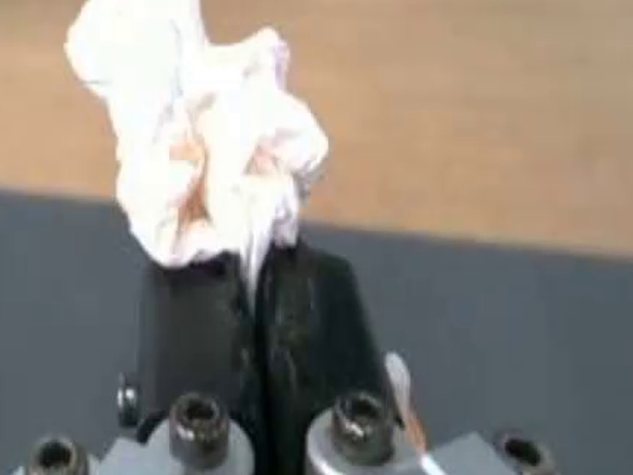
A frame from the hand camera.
The point at (623, 431) or the point at (436, 72): which one is farther away from the camera?
The point at (436, 72)
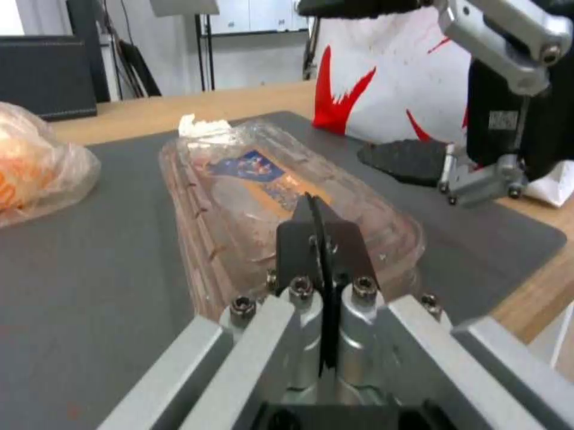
The point at (344, 96) or the point at (50, 56): which one is farther away from the camera?
The point at (50, 56)
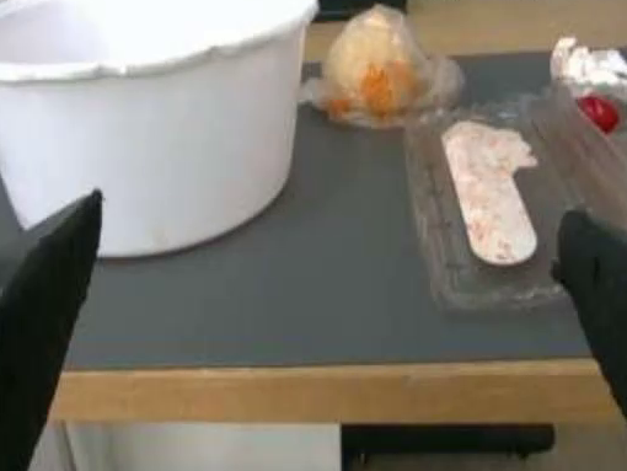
The point at (620, 107) or the point at (574, 278): which one is farther away from the camera?
The point at (620, 107)
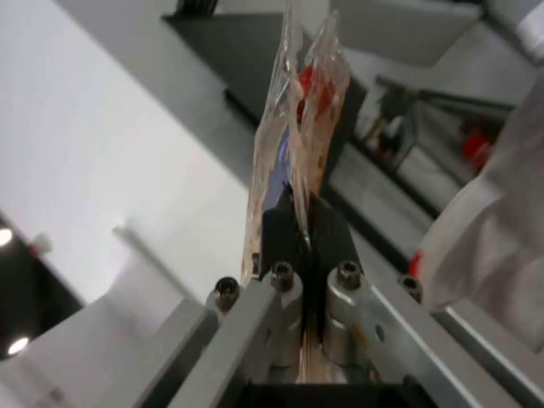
The point at (509, 300) or the point at (347, 336): which one is farther away from the camera?
The point at (509, 300)
